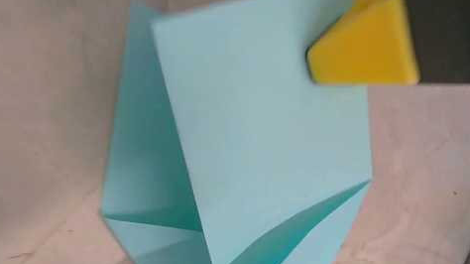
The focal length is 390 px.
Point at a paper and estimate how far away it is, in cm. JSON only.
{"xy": [239, 172], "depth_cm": 14.8}
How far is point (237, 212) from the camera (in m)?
0.15
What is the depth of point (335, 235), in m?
0.18
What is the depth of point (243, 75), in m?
0.14
